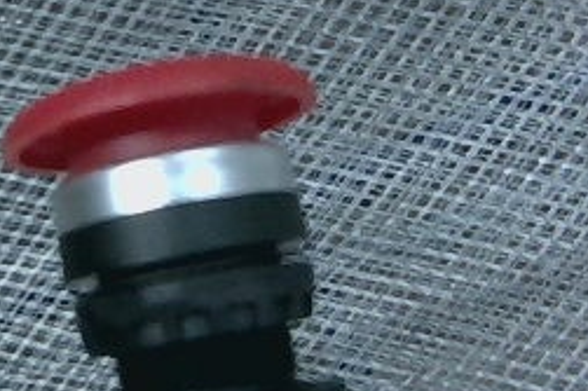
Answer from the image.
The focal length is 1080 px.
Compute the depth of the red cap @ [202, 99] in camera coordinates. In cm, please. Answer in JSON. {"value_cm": 12.5}
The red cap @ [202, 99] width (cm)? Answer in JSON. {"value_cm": 1.0}
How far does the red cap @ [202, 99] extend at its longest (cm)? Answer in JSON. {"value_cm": 3.9}
